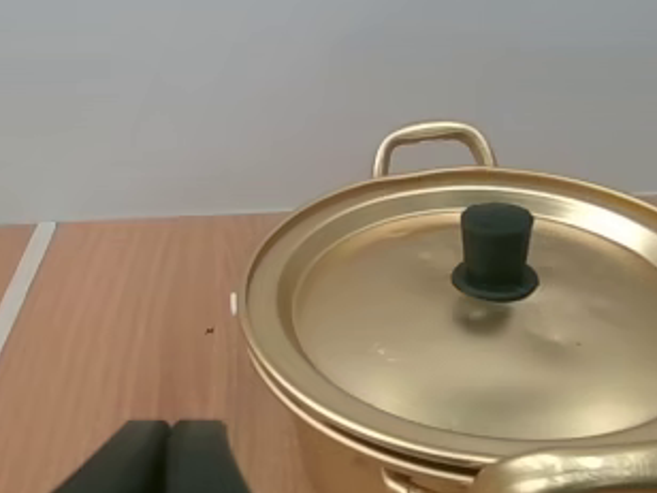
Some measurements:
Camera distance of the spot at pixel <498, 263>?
10.6 in or so.

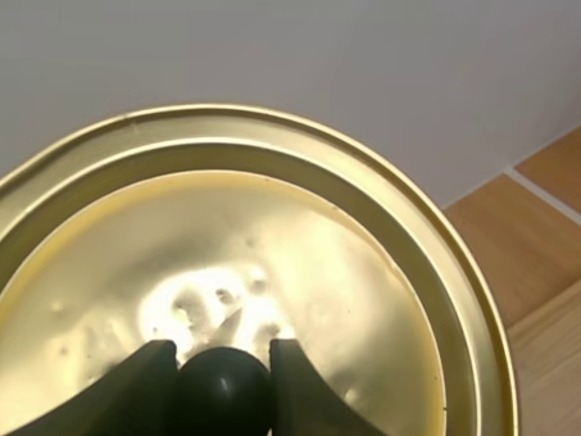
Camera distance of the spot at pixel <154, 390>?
4.0 in or so.

